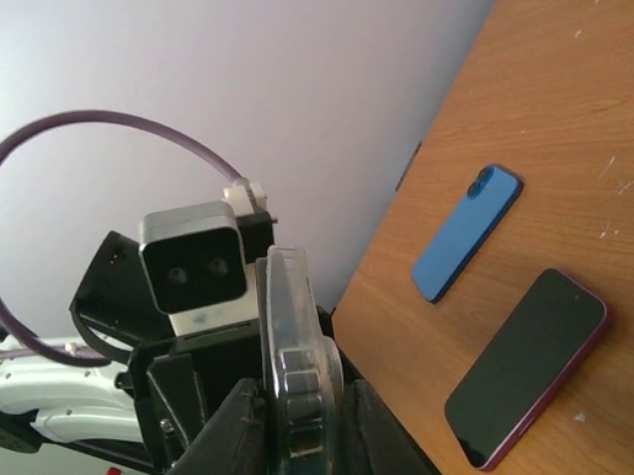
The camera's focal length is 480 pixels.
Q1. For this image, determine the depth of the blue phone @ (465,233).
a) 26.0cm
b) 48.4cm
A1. b

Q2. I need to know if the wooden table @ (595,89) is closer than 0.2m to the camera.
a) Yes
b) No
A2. b

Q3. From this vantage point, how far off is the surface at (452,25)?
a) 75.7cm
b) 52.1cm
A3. a

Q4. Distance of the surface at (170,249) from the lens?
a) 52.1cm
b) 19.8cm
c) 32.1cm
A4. b

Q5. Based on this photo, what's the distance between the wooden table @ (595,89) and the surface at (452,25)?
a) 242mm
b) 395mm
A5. b

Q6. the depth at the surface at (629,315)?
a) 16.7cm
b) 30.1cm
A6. b

